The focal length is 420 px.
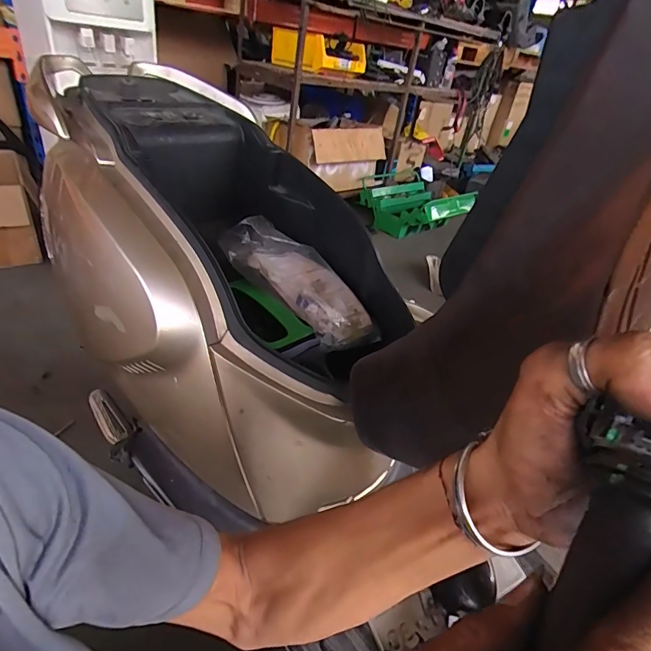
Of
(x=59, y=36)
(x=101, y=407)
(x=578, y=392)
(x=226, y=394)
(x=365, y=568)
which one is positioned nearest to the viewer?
(x=578, y=392)

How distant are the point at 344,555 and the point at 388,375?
125mm

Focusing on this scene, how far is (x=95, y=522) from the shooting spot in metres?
0.25

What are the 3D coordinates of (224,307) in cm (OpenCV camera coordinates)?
(-12.0, -2.1, 50.2)

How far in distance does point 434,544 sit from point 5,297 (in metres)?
1.89

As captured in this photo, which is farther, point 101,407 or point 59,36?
point 59,36

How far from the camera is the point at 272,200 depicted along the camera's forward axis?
0.76 meters

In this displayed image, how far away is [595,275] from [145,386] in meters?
0.52

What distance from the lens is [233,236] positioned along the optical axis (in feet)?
2.19

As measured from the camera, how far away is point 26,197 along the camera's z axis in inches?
59.99

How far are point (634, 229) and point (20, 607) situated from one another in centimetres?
36.0

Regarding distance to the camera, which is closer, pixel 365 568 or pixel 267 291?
pixel 365 568

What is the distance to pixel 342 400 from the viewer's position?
498 millimetres

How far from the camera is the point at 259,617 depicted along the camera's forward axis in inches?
11.95

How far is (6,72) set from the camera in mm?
1724

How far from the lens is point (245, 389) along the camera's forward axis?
0.49 metres

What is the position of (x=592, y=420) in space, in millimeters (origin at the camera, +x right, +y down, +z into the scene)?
(96, 34, 153)

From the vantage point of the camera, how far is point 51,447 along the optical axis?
252 millimetres

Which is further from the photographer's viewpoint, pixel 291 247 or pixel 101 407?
pixel 291 247

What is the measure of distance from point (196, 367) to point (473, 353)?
1.120 feet

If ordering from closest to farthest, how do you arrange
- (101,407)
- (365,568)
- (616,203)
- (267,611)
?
(616,203)
(365,568)
(267,611)
(101,407)

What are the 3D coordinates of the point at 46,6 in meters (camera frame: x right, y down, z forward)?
(-0.747, -0.855, 1.133)

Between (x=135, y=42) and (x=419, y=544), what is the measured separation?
150.0 cm
